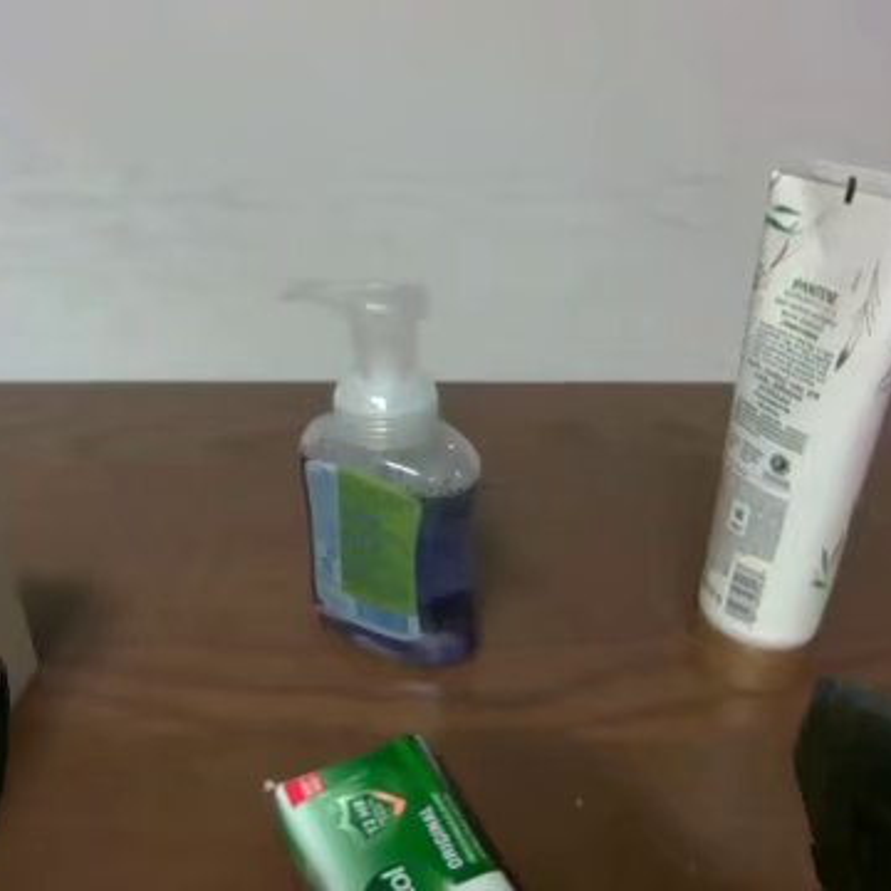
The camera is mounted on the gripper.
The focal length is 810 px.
(1) How much is the width of the white lotion tube seen at <855, 221> in cm?
Solution: 5.0
(2) Work out how long the white lotion tube seen at <855, 221> is. Give it in cm.
Solution: 18.3
(3) The green soap bar seen at <382, 832> is how far from the camera in cm?
Solution: 24.9
(4) I need to know which is nearer the camera, the white lotion tube seen at <855, 221> or the pump soap bottle seen at <392, 469>.
Solution: white lotion tube
